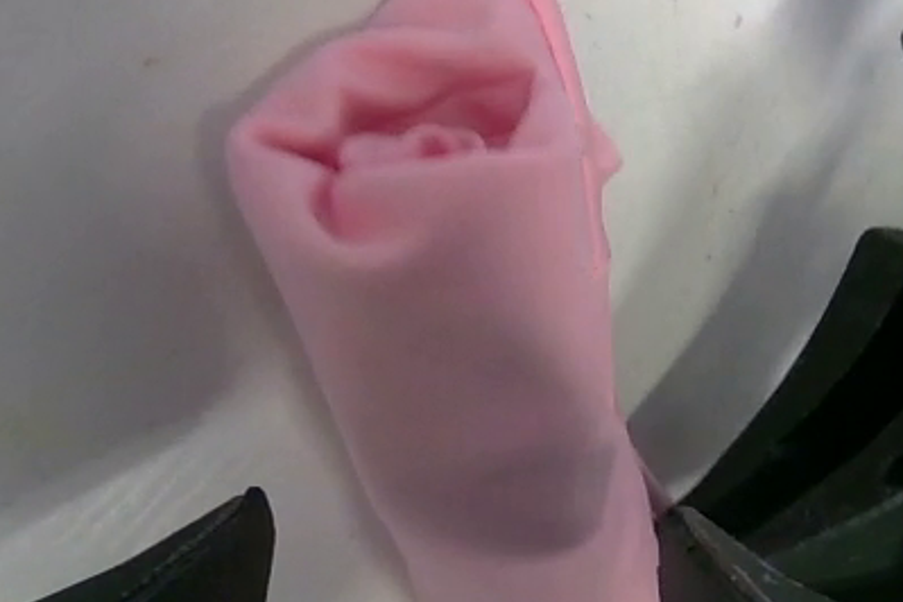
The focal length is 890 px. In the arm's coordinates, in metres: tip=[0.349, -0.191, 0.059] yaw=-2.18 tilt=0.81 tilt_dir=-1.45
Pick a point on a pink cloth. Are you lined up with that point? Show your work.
Pink cloth: at (419, 173)
Going straight down, the gripper lands at: (378, 466)
Error right in the picture ≈ 0.002 m
Error up in the picture ≈ 0.056 m
Picture right, in the arm's axes = (cos(yaw), sin(yaw)) = (cos(-2.18), sin(-2.18)) = (-0.572, -0.820)
Picture up, in the arm's axes = (-sin(yaw), cos(yaw)) = (0.820, -0.572)
Move = error right * picture right + error up * picture up = 0.002 * (-0.572, -0.820) + 0.056 * (0.820, -0.572) = (0.045, -0.034) m
Goal = tip + move = (0.349, -0.191) + (0.045, -0.034) = (0.394, -0.225) m
Length of the move = sqrt(0.045^2 + (-0.034)^2) = 0.056 m
Lined up (within 0.02 m)? 0.056 >= 0.02, so no
